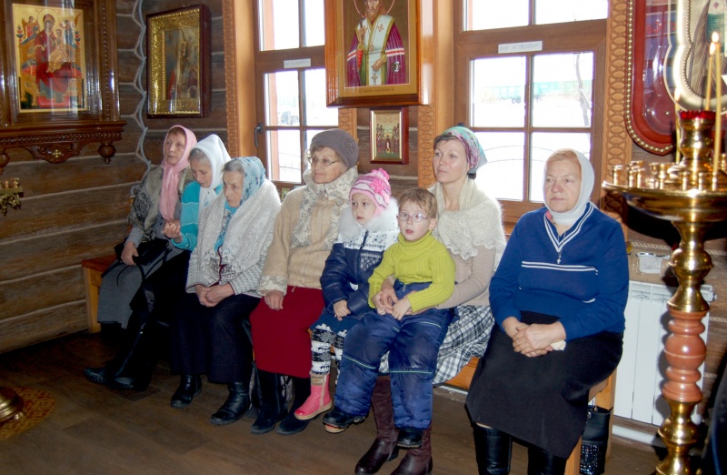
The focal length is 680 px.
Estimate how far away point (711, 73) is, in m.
1.962
